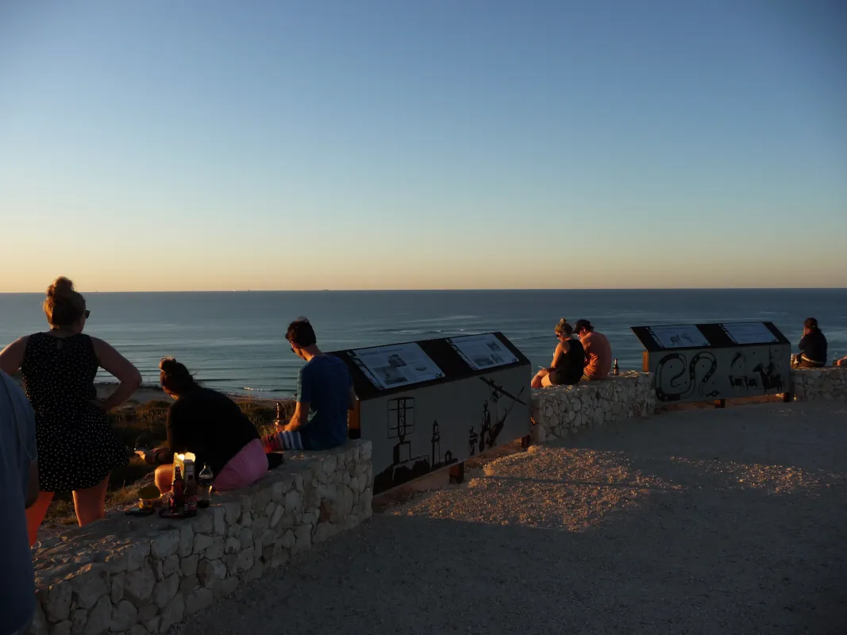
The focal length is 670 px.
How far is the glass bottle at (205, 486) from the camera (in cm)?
435.9
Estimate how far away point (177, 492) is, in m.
4.125
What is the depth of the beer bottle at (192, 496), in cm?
409.8
